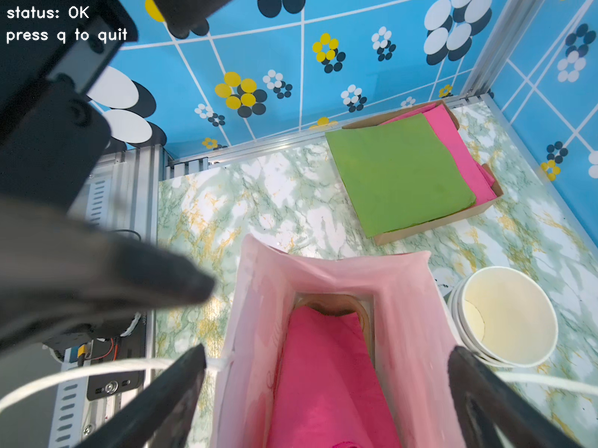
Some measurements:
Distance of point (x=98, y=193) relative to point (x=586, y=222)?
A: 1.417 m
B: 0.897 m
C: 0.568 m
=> B
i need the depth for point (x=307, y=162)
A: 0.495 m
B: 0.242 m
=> A
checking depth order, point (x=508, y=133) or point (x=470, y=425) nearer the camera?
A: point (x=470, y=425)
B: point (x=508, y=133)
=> A
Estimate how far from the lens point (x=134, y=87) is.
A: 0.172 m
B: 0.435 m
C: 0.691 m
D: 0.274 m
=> B
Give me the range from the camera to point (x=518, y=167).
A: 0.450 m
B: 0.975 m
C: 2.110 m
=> A
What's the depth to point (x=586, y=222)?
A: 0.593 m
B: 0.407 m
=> B
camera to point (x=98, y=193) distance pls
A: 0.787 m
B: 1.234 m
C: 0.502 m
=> C
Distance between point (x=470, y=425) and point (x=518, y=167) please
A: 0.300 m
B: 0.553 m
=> B
